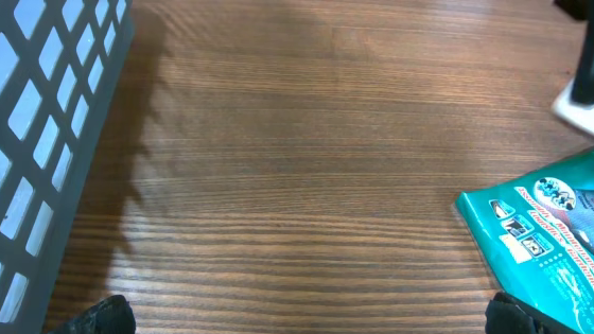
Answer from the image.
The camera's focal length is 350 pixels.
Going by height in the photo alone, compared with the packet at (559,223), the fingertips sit lower.
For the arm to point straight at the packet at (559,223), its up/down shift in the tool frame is 6.1 cm down.
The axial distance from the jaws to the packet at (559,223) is 14.7 cm.
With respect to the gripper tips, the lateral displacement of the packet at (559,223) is 18.4 cm to the right.
